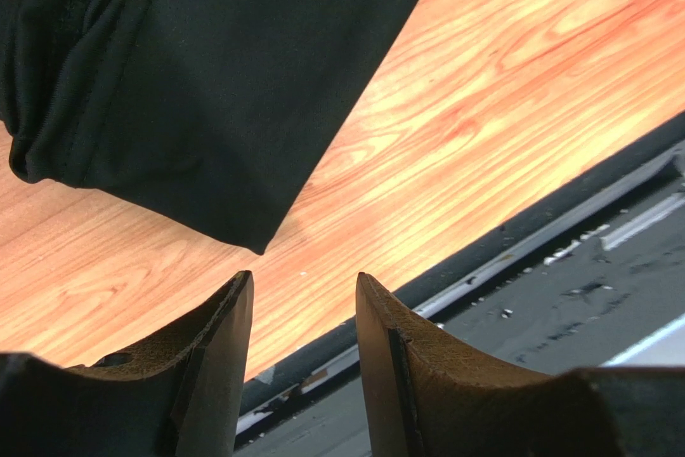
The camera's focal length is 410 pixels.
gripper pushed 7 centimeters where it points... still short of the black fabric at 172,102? no
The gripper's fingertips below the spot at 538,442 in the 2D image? No.
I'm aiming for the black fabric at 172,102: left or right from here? Left, no doubt.
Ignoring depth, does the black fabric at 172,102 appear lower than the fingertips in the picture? No.
